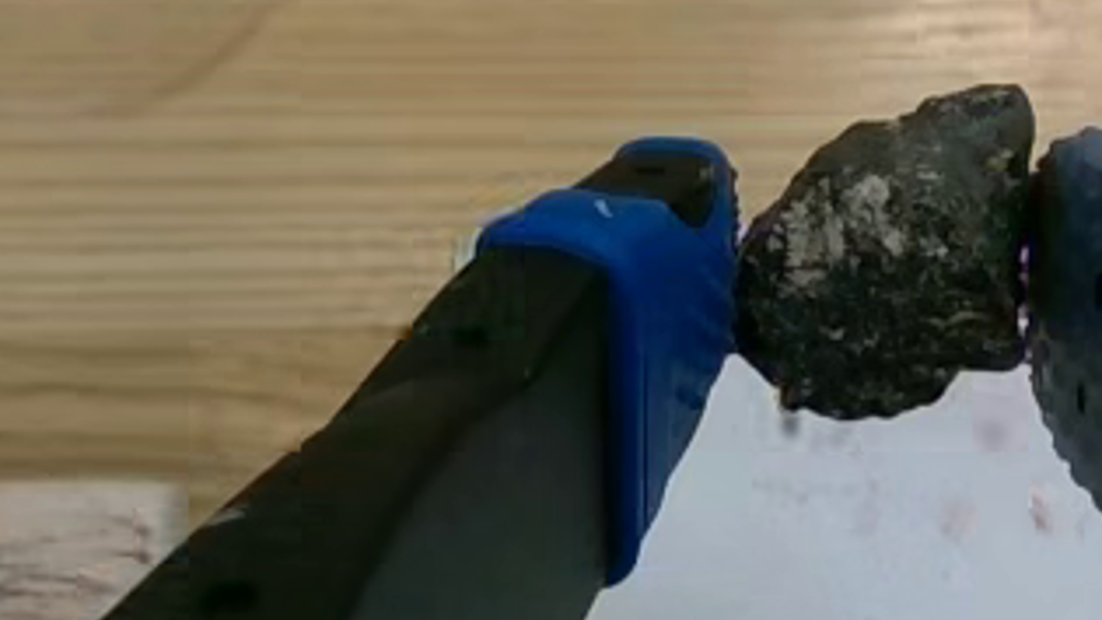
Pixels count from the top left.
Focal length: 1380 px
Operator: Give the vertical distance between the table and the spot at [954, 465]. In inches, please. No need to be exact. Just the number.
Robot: 0
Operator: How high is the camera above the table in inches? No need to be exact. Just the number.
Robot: 9
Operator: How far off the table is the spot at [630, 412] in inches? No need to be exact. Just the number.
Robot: 4
